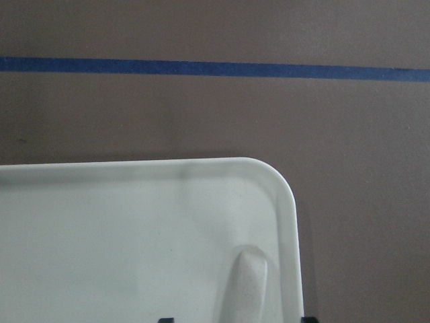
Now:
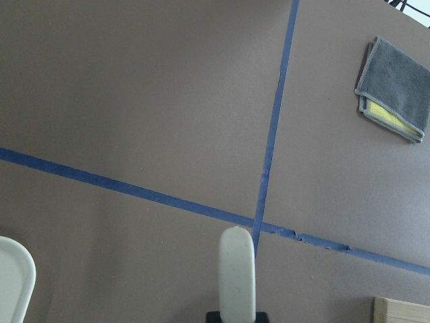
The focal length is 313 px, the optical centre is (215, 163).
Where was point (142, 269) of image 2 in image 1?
[397, 165]
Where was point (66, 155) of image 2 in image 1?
[262, 50]
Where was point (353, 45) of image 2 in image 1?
out of view
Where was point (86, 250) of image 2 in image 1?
[326, 157]
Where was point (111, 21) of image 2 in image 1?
out of view
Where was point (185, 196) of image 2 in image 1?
[417, 63]
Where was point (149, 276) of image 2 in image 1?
[409, 172]
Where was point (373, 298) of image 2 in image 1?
out of view
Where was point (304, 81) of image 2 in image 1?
out of view
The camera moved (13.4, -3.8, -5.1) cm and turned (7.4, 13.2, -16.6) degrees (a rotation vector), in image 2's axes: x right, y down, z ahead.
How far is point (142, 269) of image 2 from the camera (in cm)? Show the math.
Same point in image 1: (397, 165)
Lens distortion: small
Without the rotation = (397, 165) rotated by (-7.4, -13.2, 16.6) degrees = (301, 241)
Disparity in x = 301 - 142 = 159 px
Pixels from centre = 301 - 215 = 86 px
Depth = (focal length * move right - pixels from centre * move ahead) / disparity = (313 * 13.4 - 86 * (-5.1)) / 159 = (4194.2 - (-438.6)) / 159 = 4632.8 / 159 = 29.1 cm
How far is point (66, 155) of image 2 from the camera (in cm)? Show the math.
Same point in image 1: (262, 50)
Lens distortion: small
Without the rotation = (262, 50) rotated by (-7.4, -13.2, 16.6) degrees = (213, 102)
Disparity in x = 213 - 66 = 147 px
Pixels from centre = 213 - 215 = -2 px
Depth = (focal length * move right - pixels from centre * move ahead) / disparity = (313 * 13.4 - (-2) * (-5.1)) / 147 = (4194.2 - 10.2) / 147 = 4184 / 147 = 28.5 cm
